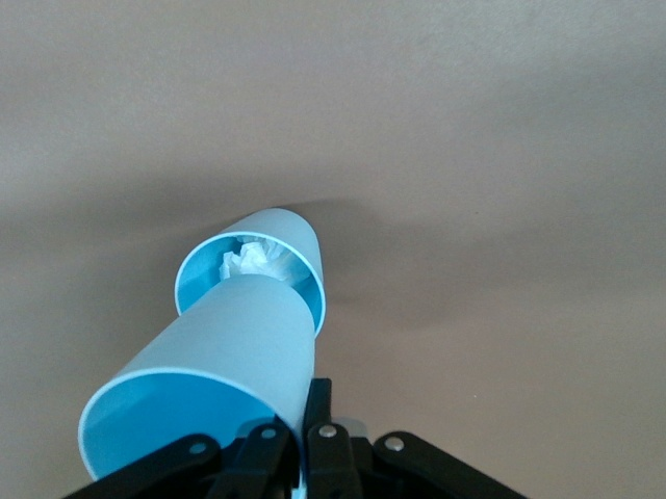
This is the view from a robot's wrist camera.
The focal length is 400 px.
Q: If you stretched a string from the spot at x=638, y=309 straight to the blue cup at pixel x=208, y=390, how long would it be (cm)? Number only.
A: 28.8
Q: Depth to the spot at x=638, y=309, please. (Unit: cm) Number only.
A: 28.0
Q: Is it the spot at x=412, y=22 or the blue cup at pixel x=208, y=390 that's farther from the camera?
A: spot at x=412, y=22
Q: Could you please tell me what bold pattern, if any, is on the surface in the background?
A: None, it looks plain.
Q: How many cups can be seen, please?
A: There are two cups.
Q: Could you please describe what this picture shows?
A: A black gripper is at a light blue cup, just in front of another light blue cup with something white and crumpled inside, against a plain greyish-beige surface.
